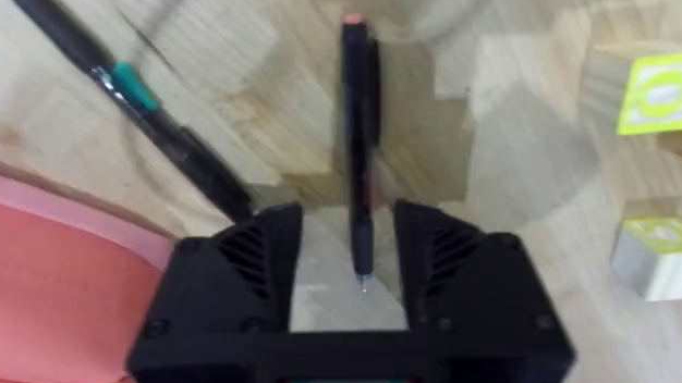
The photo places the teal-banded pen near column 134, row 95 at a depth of 17.0 centimeters.
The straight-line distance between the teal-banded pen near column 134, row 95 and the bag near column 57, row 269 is 7.9 centimeters.
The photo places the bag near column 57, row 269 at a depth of 16.6 centimeters.
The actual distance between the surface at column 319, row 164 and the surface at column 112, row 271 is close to 10.5 centimeters.
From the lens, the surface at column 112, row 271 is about 17.9 centimeters away.
